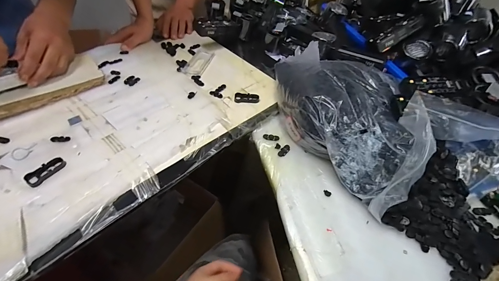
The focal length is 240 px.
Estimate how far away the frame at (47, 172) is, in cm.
35.6
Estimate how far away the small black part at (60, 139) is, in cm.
39.9
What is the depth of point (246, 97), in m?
0.500
